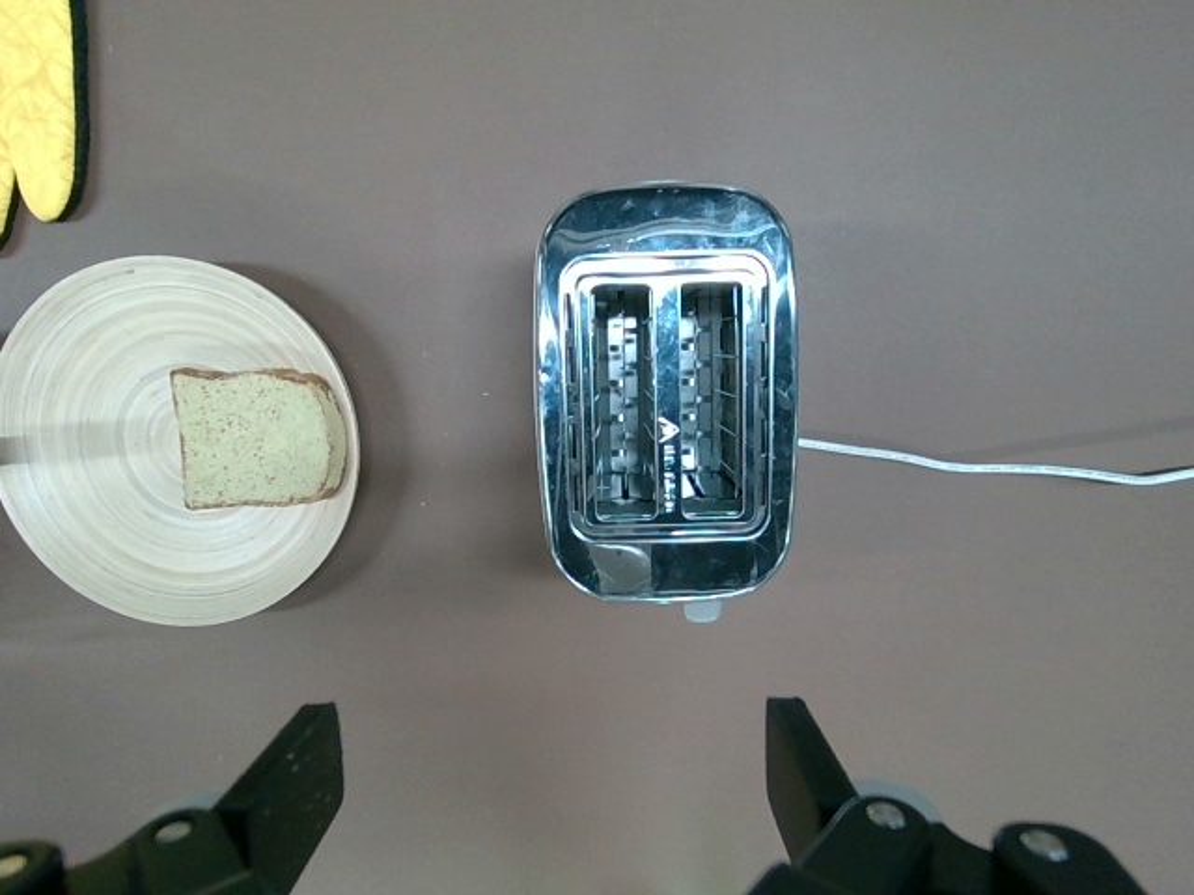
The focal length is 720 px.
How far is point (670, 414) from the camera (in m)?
0.429
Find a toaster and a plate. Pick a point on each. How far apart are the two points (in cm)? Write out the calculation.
Toaster: at (665, 280), depth ≈ 41.4 cm
Plate: at (88, 427), depth ≈ 60.4 cm
Difference across the image ≈ 47.6 cm
Depth difference = 60.4 - 41.4 = 19.0 cm
Distance = √(difference across the image² + depth difference²) = √(47.6² + 19.0²) = 51.3 cm
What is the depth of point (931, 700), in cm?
63.5
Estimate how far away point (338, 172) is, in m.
0.587
